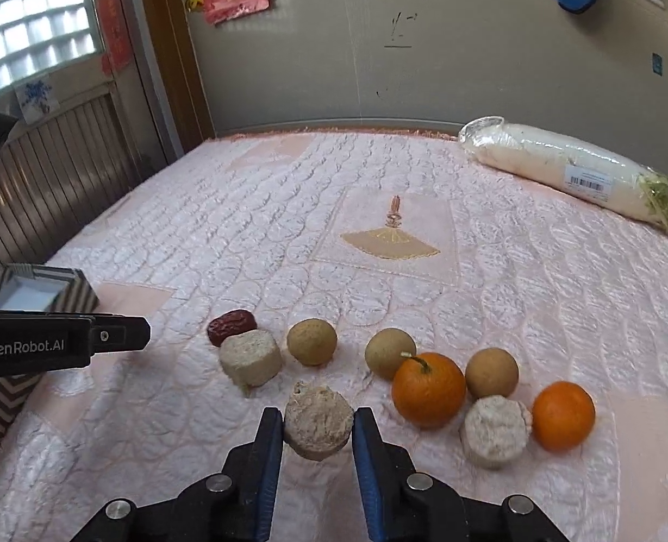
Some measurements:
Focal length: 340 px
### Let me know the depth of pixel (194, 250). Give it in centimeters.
27.5 cm.

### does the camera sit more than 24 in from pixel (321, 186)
No.

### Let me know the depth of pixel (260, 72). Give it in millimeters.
656 mm.

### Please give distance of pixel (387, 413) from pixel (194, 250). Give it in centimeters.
21.5 cm.

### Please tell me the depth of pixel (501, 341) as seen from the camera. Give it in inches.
6.7 in.

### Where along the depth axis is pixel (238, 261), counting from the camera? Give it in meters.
0.252 m.

